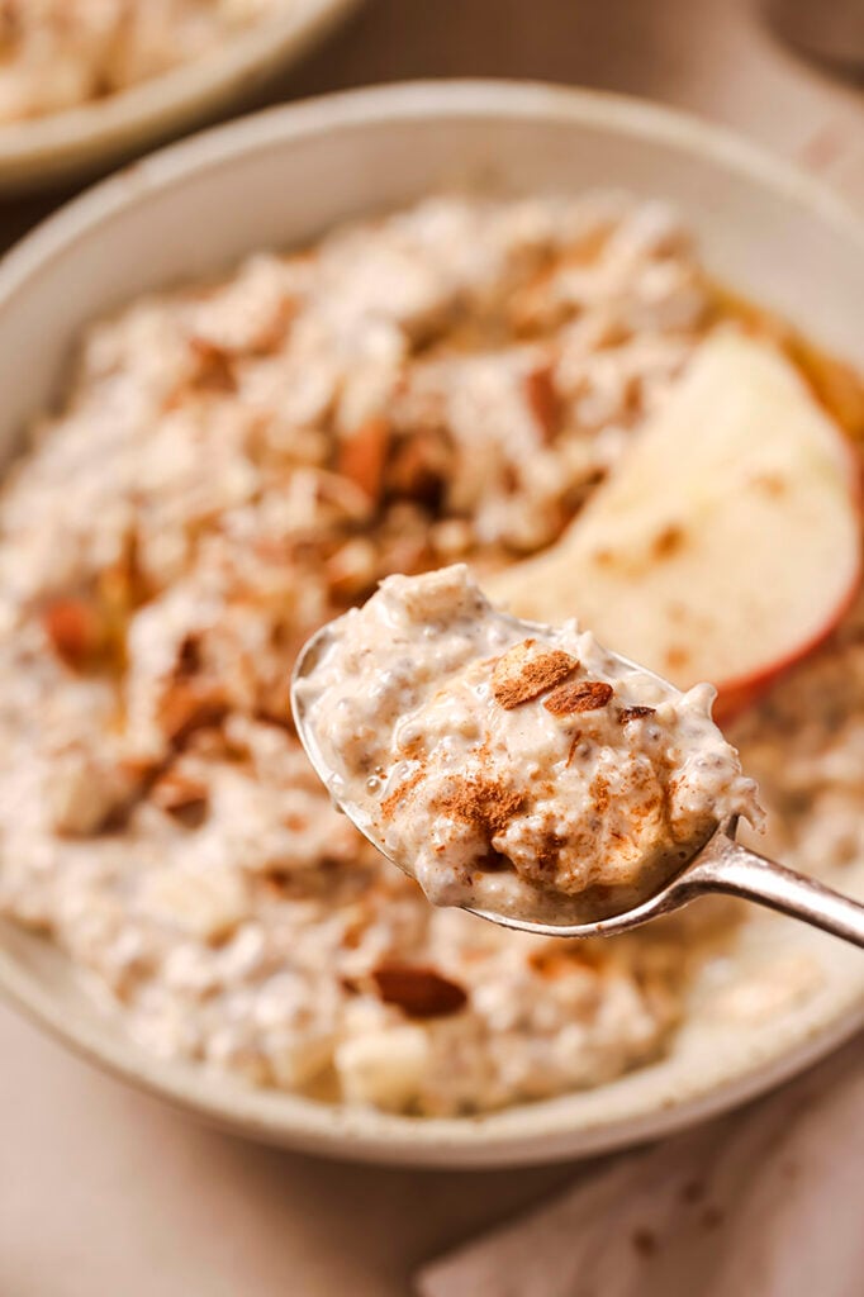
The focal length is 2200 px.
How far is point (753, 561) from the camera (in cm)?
33.8
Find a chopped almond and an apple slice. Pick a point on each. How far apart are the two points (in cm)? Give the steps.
Chopped almond: at (418, 989), depth ≈ 31.3 cm
Apple slice: at (712, 530), depth ≈ 34.4 cm
Offset across the image ≈ 8.1 cm
Depth offset = 34.4 − 31.3 = 3.1 cm
Distance = √(offset across the image² + depth offset²) = √(8.1² + 3.1²) = 8.7 cm
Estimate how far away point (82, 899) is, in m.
0.33
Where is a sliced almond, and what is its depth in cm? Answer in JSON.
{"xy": [528, 671], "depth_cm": 24.6}
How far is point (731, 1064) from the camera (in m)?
0.30
